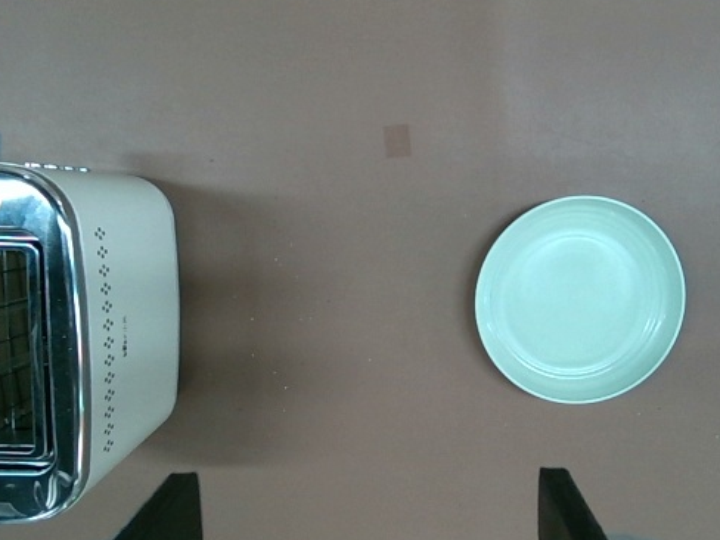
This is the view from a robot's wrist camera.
Straight-line distance, the cream toaster at (52,343) to the pale green plate at (580,297): 44.0 centimeters.
The cream toaster at (52,343) has a depth from the camera of 39.5 centimeters.
The camera is separated from the spot at pixel (30,241) by 38.5 centimeters.
The distance from the camera to the pale green plate at (580,297) is 53.6 centimeters.
From where the picture was taken, the spot at pixel (407,481) is about 57.8 centimeters away.
